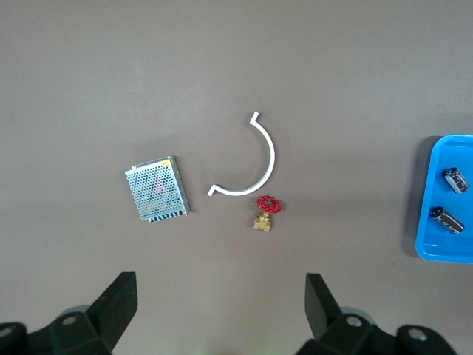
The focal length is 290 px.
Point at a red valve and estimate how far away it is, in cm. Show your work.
Location: (268, 203)
Endpoints: (257, 204), (280, 204)
Apparent size = 280 − 257 = 23 px
Physical size ≈ 5.0 cm
Distance from the camera = focal length × physical size / apparent size = 290 × 5.0 / 23 = 63.0 cm
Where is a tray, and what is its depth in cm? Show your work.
Location: (436, 244)
Endpoints: (444, 136), (444, 261)
Apparent size = 261 − 136 = 125 px
Physical size ≈ 26.2 cm
Distance from the camera = focal length × physical size / apparent size = 290 × 26.2 / 125 = 60.8 cm
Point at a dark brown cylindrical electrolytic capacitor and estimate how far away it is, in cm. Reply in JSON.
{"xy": [439, 214], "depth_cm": 58.5}
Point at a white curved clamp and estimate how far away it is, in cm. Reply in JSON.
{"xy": [216, 188], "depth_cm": 60.1}
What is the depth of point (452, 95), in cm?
56.7
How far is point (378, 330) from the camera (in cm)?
10.6
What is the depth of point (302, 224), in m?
0.630
